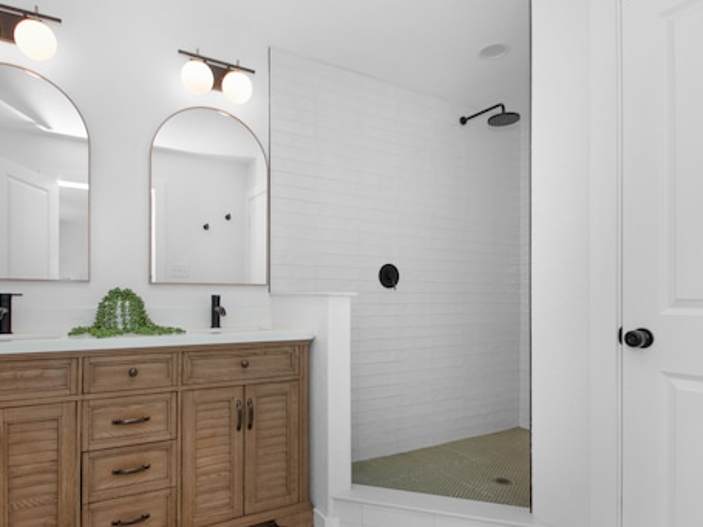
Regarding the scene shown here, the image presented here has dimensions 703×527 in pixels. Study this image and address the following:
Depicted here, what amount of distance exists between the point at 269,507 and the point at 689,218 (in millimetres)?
2148

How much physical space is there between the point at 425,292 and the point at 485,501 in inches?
62.2

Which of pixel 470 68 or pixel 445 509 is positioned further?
pixel 470 68

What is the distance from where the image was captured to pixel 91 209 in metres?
2.42

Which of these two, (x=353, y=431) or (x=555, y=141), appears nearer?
(x=555, y=141)

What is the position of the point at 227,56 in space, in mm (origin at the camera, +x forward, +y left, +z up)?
(2910, 748, 1239)

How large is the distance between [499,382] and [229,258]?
2460 mm

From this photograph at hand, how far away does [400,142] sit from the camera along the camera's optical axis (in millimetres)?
3562

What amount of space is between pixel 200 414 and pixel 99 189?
50.5 inches

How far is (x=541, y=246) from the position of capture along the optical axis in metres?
2.15

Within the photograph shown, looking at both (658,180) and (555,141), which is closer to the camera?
(658,180)

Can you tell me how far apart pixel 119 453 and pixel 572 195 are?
2189 mm

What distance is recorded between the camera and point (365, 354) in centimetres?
326

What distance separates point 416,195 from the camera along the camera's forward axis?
362 cm

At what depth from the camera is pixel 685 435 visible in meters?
1.62

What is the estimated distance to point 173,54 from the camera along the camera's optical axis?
8.97 ft

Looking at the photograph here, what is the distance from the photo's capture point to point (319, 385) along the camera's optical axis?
2.47 metres

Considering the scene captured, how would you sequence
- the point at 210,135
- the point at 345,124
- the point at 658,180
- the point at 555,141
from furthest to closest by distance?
the point at 345,124 > the point at 210,135 > the point at 555,141 > the point at 658,180

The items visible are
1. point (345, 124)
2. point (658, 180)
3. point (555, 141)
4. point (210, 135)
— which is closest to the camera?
point (658, 180)

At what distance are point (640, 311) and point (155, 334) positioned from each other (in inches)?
78.0

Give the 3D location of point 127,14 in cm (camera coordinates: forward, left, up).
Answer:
(260, 121, 133)

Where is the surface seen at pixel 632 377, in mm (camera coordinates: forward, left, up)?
(1762, -1033, -424)

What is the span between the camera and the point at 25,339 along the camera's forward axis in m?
1.89
